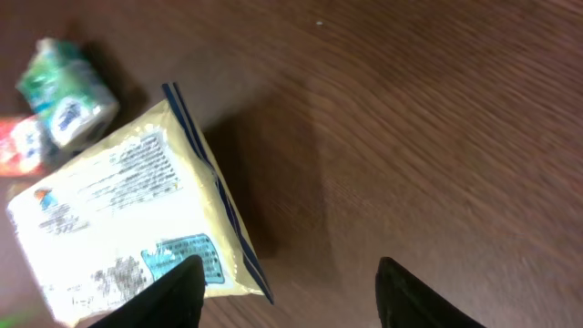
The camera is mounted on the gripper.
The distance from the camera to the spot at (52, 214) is 20.7 centimeters.
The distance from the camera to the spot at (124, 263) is 18.8 centimeters.
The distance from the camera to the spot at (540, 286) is 14.6 centimeters.
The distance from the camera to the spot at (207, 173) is 16.3 centimeters.
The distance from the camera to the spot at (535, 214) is 14.5 centimeters.
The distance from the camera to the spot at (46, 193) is 20.7 centimeters.
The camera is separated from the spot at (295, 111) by 18.7 centimeters.
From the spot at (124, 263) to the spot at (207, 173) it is 8.8 centimeters.
